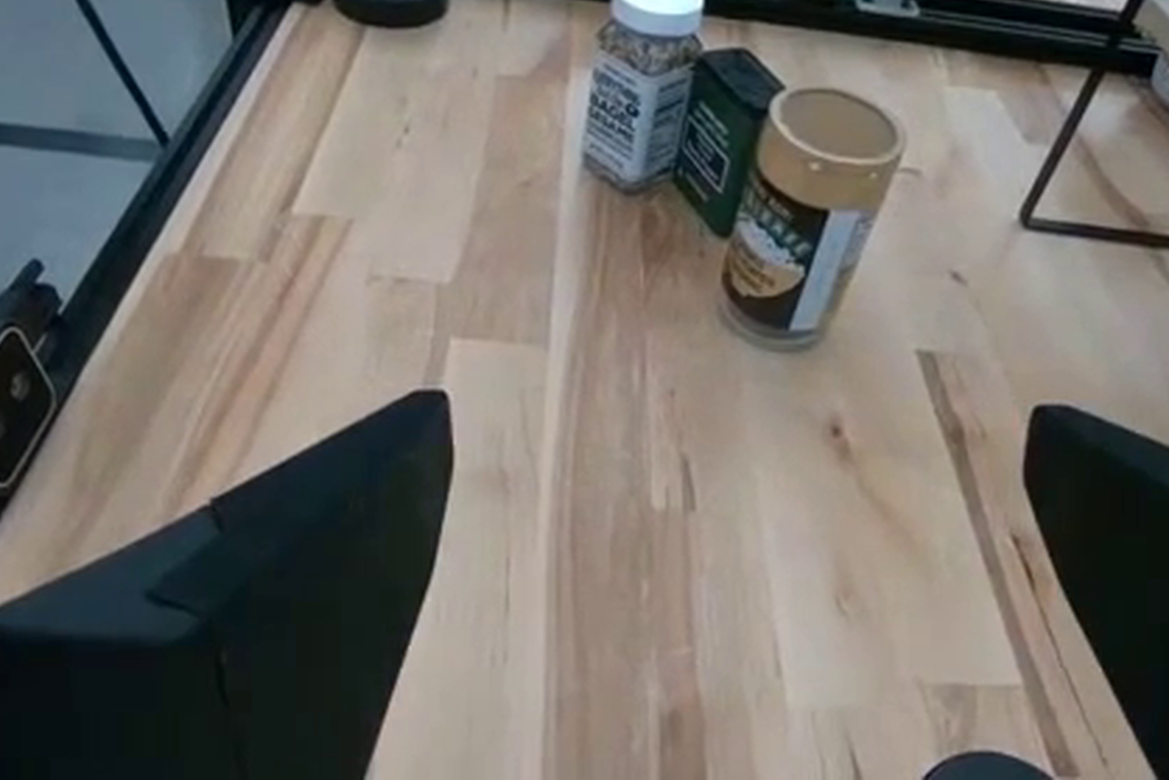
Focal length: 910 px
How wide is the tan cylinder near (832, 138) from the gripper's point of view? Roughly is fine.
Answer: 5 cm
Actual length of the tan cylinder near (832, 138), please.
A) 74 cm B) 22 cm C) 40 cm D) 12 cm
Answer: D)
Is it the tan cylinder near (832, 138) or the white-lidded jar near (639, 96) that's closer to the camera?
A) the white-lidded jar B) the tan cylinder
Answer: B)
